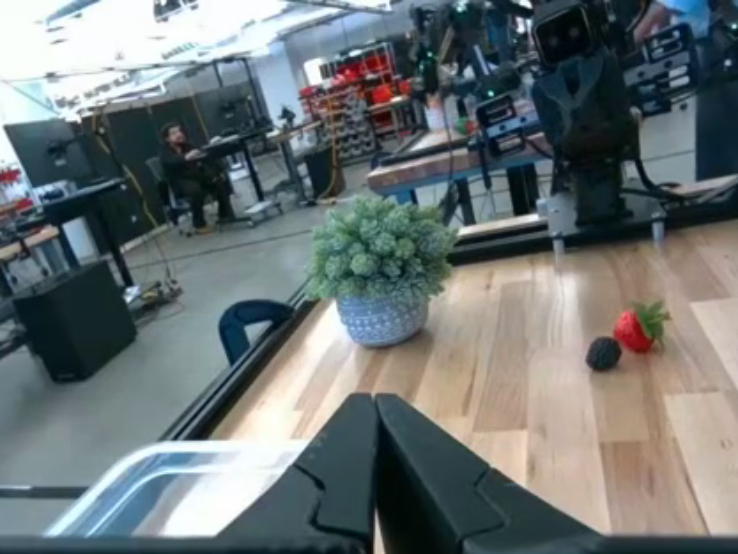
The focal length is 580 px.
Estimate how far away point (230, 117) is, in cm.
552.4
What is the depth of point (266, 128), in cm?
555.9
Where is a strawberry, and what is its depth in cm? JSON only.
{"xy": [638, 330], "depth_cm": 43.1}
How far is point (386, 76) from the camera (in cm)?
540.6
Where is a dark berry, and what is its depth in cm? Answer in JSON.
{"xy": [602, 356], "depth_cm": 42.7}
